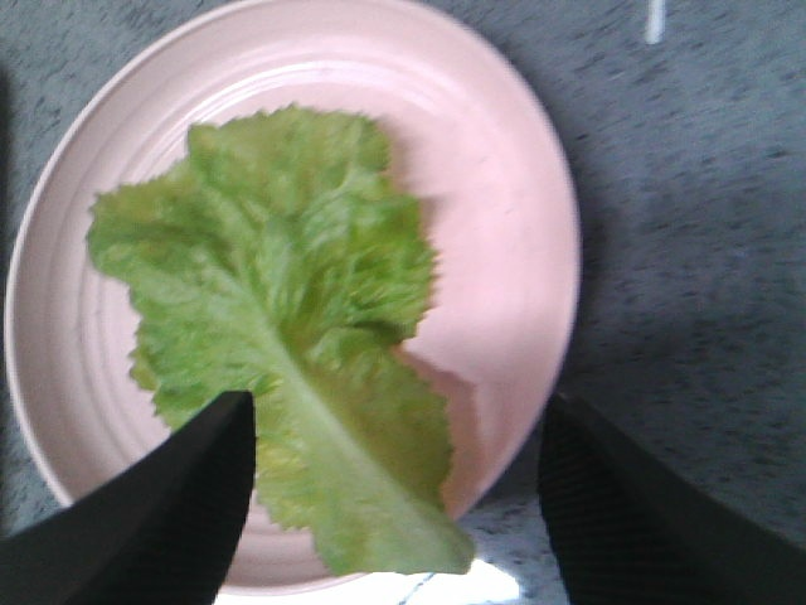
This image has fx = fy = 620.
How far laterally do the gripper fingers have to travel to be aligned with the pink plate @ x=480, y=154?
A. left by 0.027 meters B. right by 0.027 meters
B

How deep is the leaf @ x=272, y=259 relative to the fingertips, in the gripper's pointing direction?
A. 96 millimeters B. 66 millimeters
A

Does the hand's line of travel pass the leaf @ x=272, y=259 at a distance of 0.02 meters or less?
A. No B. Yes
A

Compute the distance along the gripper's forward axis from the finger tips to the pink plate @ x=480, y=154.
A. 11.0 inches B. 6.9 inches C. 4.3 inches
C

